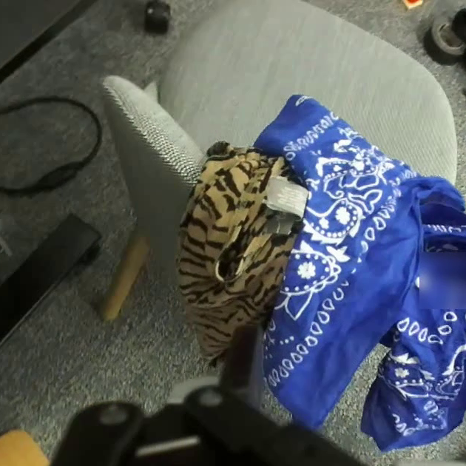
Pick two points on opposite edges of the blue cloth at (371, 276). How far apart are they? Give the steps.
Real size: about 20.8 cm
Edge pixels: (289, 411), (432, 177)
Size in the image = sqrt((432 - 289)^2 + (411 - 177)^2) = 274 px
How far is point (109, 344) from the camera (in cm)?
107.8
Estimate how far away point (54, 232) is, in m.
1.035
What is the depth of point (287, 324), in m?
0.355
